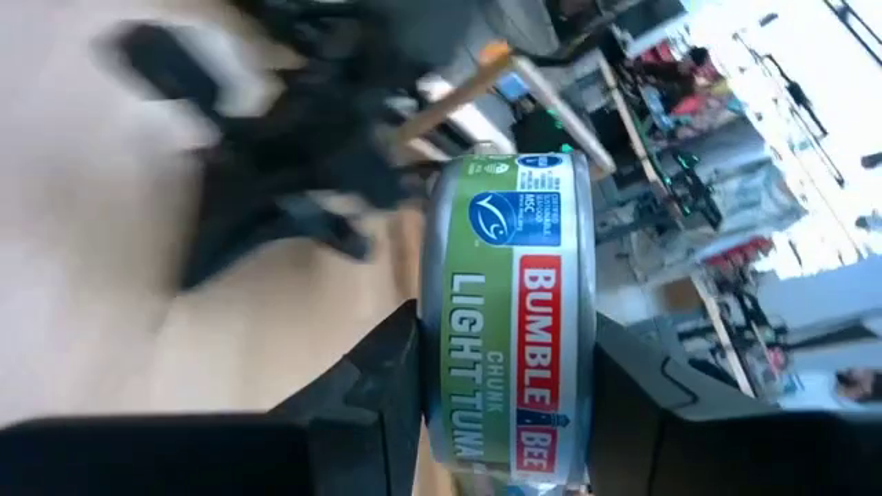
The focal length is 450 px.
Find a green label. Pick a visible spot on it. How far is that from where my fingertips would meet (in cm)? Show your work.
Where the fingertips would meet: at (484, 325), depth ~ 10.9 cm
Green label: at (476, 296), depth ~ 8.5 cm
Ahead = object depth - fingertip depth = 8.5 - 10.9 = -2.4 cm
Right of the fingertips ~ -0.4 cm
Down from the fingertips ~ -0.9 cm
Distance = sqrt(ahead**2 + right**2 + down**2) = sqrt((-2.4)**2 + (-0.4)**2 + (-0.9)**2) = 2.6 cm
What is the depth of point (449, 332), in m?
0.085
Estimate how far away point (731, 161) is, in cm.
325.3
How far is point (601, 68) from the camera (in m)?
3.471
